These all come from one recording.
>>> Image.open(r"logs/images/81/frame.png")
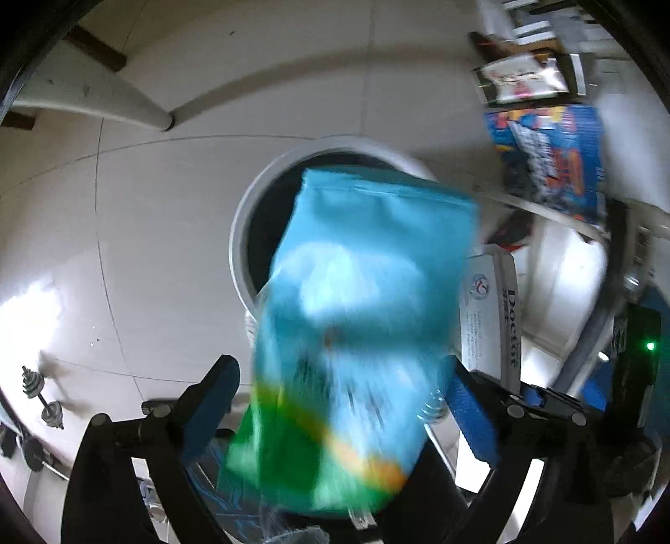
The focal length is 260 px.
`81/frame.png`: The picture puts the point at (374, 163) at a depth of 25.8 centimeters.
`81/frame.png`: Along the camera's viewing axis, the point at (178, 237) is 45.5 centimeters out.
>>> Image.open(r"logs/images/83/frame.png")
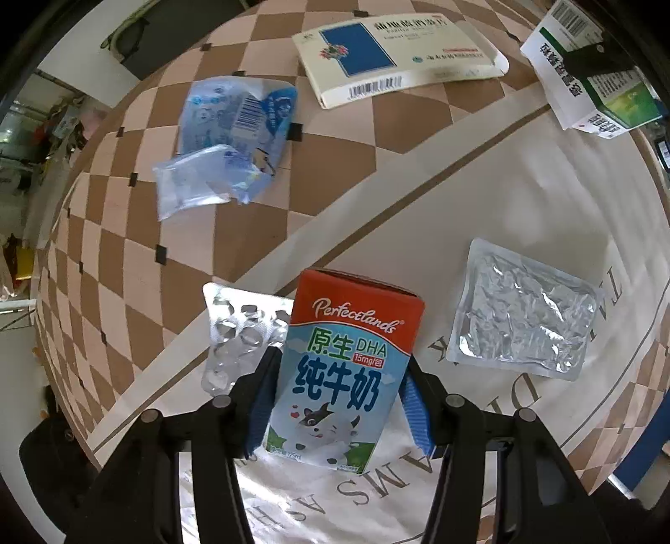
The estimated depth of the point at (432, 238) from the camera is 22.1 centimeters.
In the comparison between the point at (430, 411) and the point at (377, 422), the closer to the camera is the point at (430, 411).
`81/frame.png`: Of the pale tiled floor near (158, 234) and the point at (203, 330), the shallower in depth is the pale tiled floor near (158, 234).
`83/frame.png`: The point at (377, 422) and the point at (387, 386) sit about 1.8 centimeters from each other.
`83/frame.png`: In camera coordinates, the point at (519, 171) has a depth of 20.6 centimeters.
